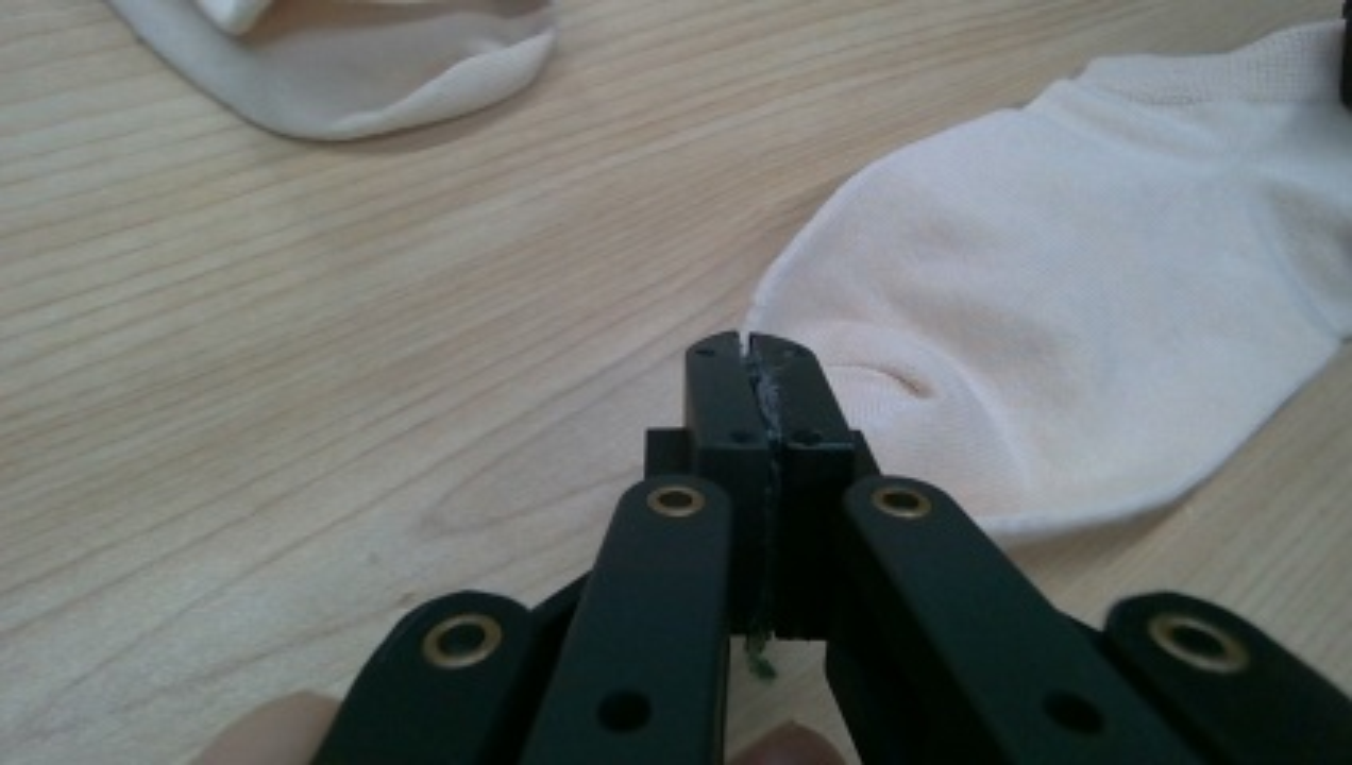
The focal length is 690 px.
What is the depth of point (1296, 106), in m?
0.175
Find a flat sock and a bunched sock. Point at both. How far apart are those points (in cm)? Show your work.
Flat sock: at (1088, 304), depth: about 13.2 cm
Bunched sock: at (342, 65), depth: about 12.7 cm
Difference across the image: about 14.8 cm
Depth difference = 13.2 - 12.7 = 0.5 cm
Straight-line distance = sqrt(difference across the image^2 + depth difference^2) = sqrt(14.8^2 + 0.5^2) = 14.8 cm
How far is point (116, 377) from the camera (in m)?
0.105
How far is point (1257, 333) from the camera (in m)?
0.142
